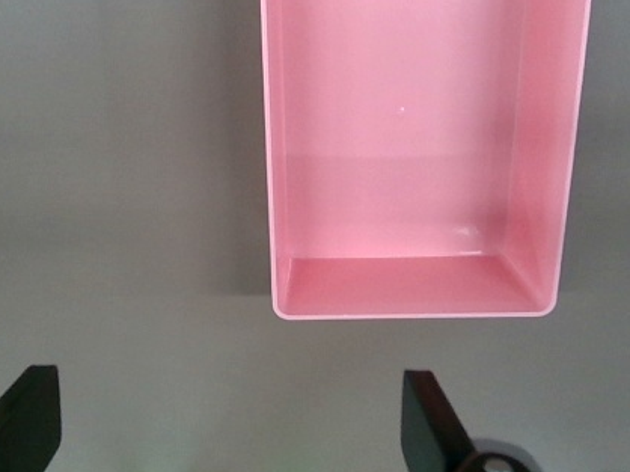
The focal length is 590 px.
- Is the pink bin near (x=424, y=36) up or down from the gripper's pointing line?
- up
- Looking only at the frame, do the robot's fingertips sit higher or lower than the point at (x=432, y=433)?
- higher
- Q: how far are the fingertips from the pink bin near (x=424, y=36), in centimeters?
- 43.0cm
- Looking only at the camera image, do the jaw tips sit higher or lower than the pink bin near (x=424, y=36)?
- lower
